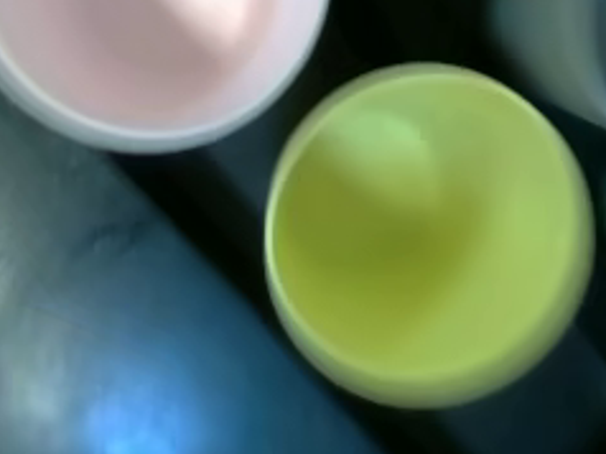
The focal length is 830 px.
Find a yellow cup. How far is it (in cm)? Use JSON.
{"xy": [380, 309], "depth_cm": 20.7}
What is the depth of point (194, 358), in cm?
26.7
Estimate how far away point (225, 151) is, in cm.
25.4
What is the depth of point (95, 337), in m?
0.260
